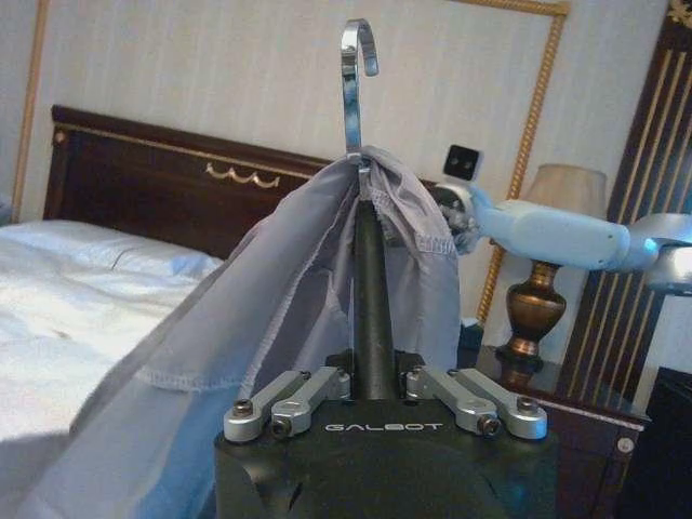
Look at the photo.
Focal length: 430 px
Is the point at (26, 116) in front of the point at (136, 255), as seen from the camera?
No

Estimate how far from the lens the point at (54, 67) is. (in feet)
Depth: 6.7 feet.

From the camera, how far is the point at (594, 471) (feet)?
About 4.2 feet from the camera.

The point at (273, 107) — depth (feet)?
About 6.3 feet.

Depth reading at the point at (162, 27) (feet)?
Around 6.4 feet.

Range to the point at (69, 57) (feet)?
The camera is 6.7 feet from the point at (69, 57).

